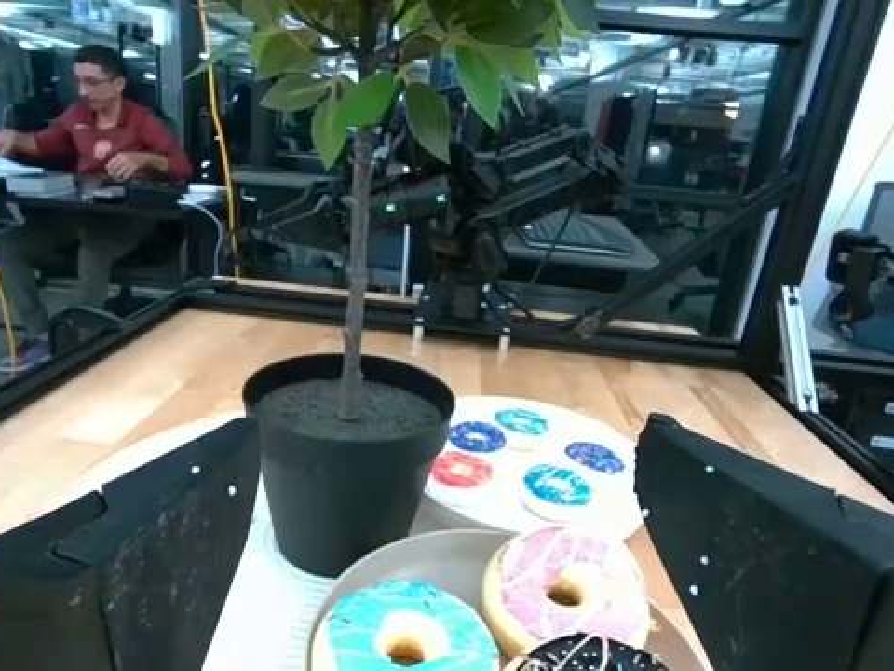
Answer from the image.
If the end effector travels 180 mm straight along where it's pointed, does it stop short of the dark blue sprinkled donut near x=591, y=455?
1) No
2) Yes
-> 2
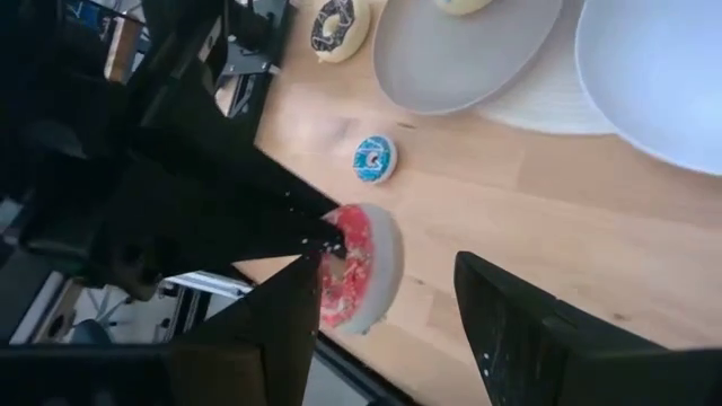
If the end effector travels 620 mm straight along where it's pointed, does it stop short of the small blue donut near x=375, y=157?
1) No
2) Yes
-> 1
